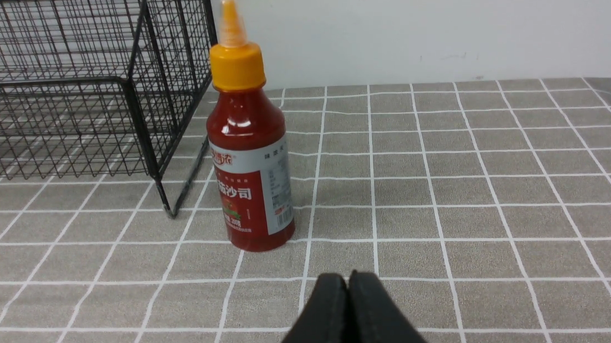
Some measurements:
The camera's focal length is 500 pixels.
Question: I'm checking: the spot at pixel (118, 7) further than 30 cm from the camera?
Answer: yes

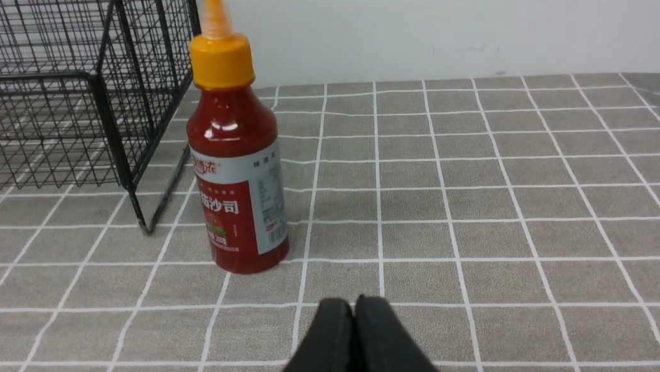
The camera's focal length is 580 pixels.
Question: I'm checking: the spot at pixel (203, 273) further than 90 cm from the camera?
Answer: no

